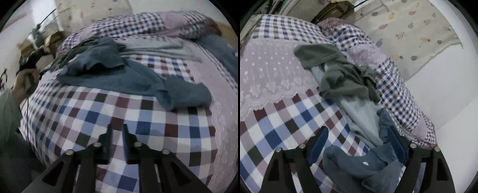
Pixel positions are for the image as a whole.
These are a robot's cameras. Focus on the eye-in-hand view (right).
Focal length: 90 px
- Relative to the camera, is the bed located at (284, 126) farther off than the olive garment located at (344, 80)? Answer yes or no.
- no
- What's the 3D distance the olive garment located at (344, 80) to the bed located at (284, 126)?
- 217 millimeters
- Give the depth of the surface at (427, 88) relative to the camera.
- 949 millimeters
